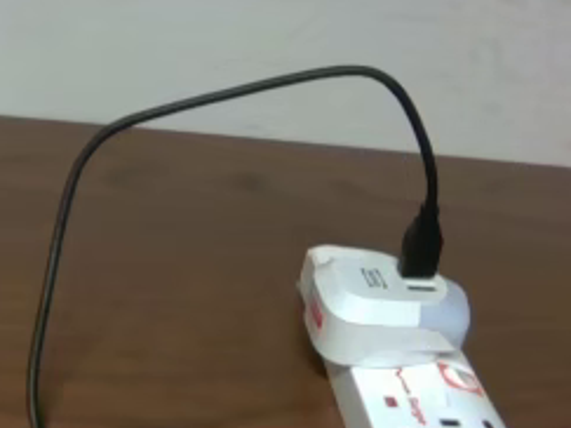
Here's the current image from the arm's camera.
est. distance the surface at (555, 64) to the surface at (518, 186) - 10.2 cm.
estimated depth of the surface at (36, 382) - 33.2 cm.
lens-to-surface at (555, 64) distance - 66.0 cm.
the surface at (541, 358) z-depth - 44.4 cm.
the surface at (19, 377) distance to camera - 33.8 cm.
